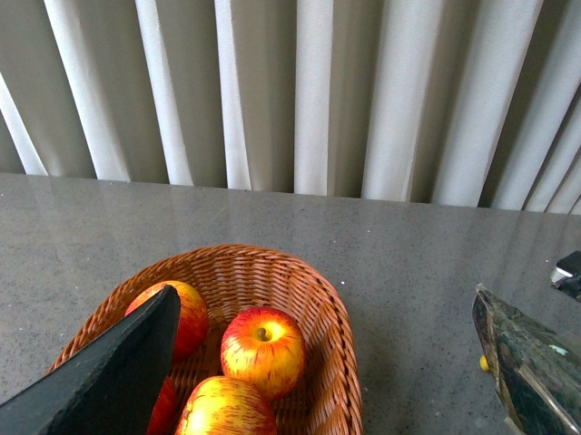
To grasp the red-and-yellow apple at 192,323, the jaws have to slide left.
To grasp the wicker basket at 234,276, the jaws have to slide left.
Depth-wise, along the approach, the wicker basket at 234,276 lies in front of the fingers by 25.2 centimetres.
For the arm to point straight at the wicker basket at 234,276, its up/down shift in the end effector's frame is 19.3 centimetres down.
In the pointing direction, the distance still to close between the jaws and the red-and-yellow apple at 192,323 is 15.6 centimetres.
